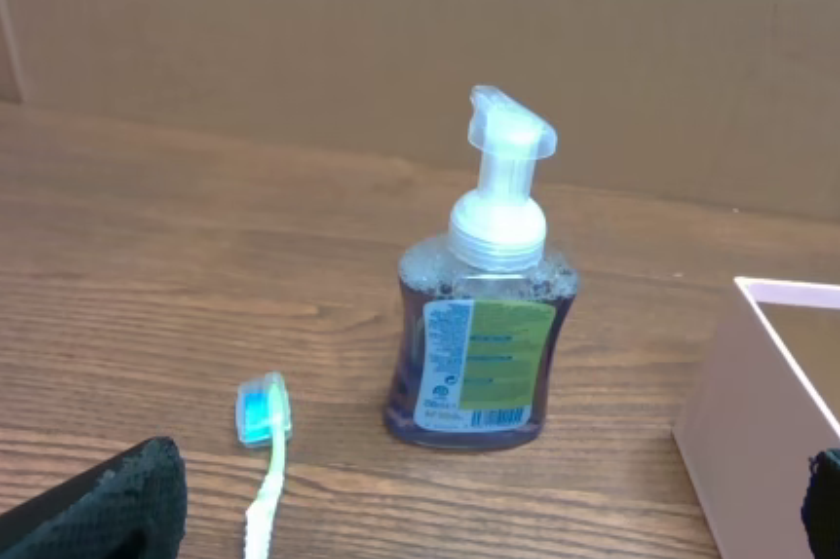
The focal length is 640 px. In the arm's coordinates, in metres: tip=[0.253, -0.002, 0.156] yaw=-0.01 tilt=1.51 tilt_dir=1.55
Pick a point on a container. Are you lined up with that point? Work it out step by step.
Container: at (747, 425)
Going straight down, the gripper lands: below the image
Gap right in the image ≈ 0.126 m
Gap up in the image ≈ 0.132 m
Image right, in the arm's axes = (cos(yaw), sin(yaw)) = (cos(-0.01), sin(-0.01)) = (1.000, -0.010)
Image up, in the arm's axes = (-sin(yaw), cos(yaw)) = (0.010, 1.000)
Move = gap right × image right + gap up × image up = 0.126 × (1.000, -0.010) + 0.132 × (0.010, 1.000) = (0.127, 0.131) m
Goal = tip + move = (0.253, -0.002) + (0.127, 0.131) = (0.380, 0.129) m
Distance to move = √(0.127² + 0.131²) = 0.182 m
Lined up (within 0.02 m)? 0.182 ≥ 0.02, so no
